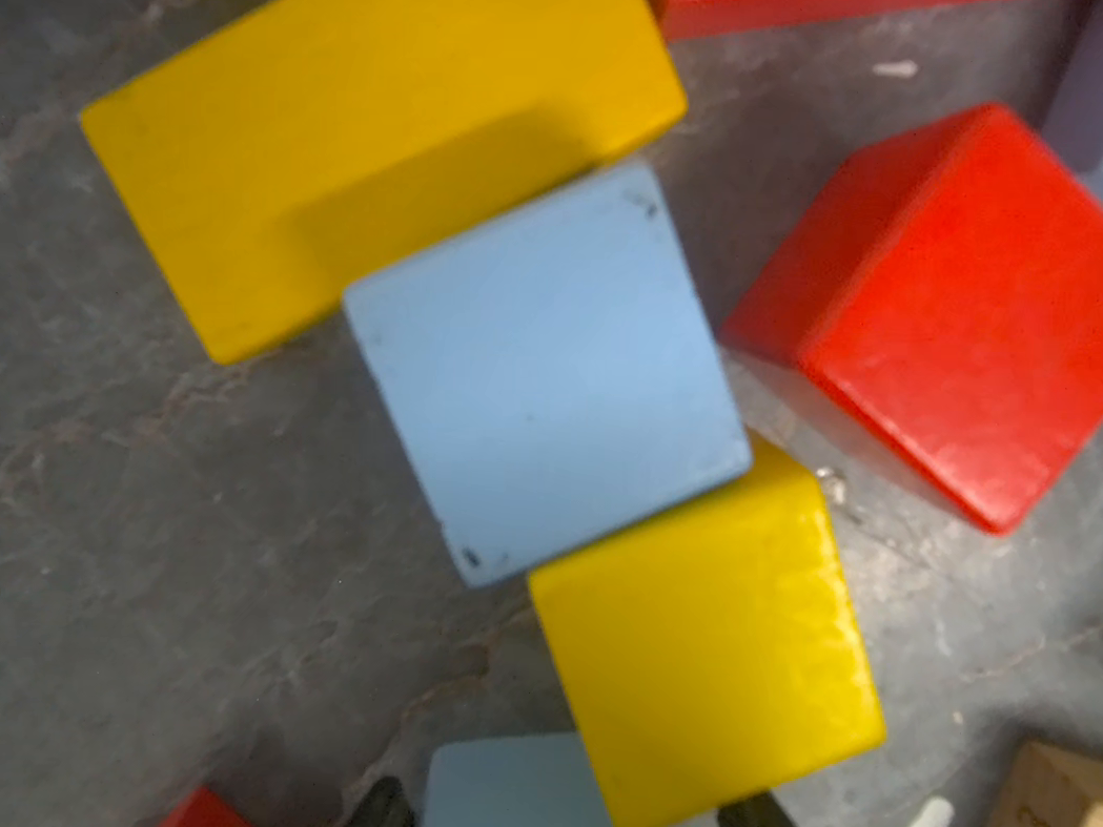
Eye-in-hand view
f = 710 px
### What width must the gripper clear to close on the blue block at (532,335)?
Probably around 30 mm.

### Checking: how far is the blue block at (532,335) from my camera right now?
65 mm, roughly.

